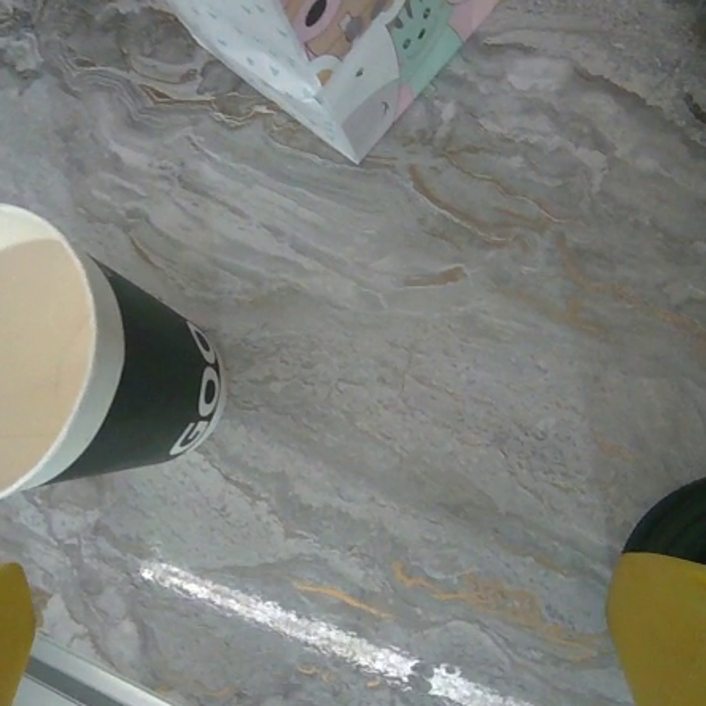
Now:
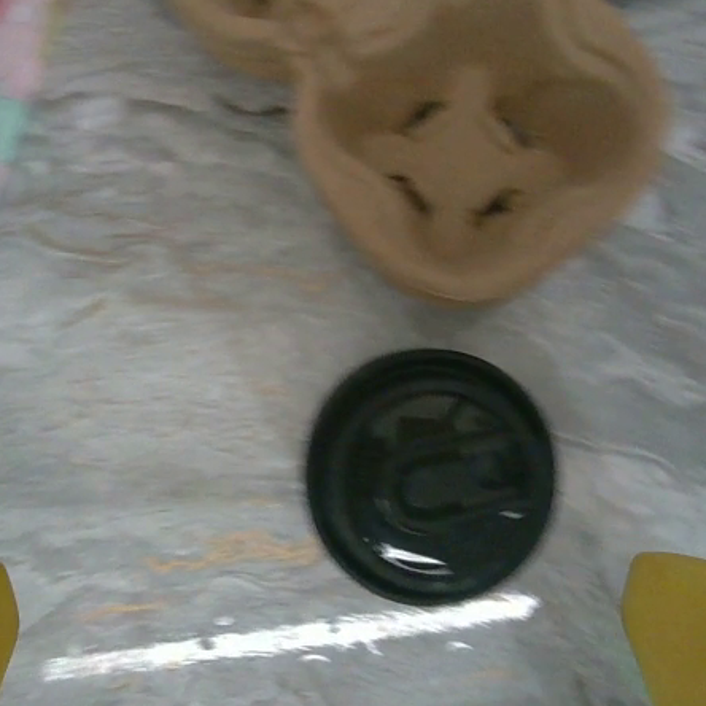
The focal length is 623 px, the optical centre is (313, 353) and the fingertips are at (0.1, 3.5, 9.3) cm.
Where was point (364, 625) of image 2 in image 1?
out of view
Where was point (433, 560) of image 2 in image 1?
out of view
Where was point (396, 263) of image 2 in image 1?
out of view
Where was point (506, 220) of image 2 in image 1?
out of view
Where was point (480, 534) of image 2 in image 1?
out of view
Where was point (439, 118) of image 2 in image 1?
out of view
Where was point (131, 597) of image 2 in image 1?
[358, 591]
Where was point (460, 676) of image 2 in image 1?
out of view
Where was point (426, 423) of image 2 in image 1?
out of view
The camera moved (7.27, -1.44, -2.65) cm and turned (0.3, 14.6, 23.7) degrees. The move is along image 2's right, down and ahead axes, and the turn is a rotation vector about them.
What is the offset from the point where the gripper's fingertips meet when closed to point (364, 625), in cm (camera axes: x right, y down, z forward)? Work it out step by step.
Same point in image 1: out of view, so can't triangulate
Estimated depth ~ 25.6 cm
Right of the camera = (x - centre x) * depth / focal length = (364 - 313) * 25.6 / 623 = 2.1 cm
Down from the camera = (y - centre y) * depth / focal length = (625 - 353) * 25.6 / 623 = 11.2 cm
Offset = (right, down, depth) - fingertips = (2.1, 11.2, 25.6) - (0.1, 3.5, 9.3) = (2.0, 7.7, 16.3) cm
Between the fingers? no
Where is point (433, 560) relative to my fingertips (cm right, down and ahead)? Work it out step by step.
Same point in image 1: out of view, so can't triangulate
Estimated depth ~ 21.0 cm
Right of the camera = (x - centre x) * depth / focal length = (433 - 313) * 21.0 / 623 = 4.0 cm
Down from the camera = (y - centre y) * depth / focal length = (560 - 353) * 21.0 / 623 = 7.0 cm
Offset = (right, down, depth) - fingertips = (4.0, 7.0, 21.0) - (0.1, 3.5, 9.3) = (3.9, 3.5, 11.7) cm
Between the fingers? no
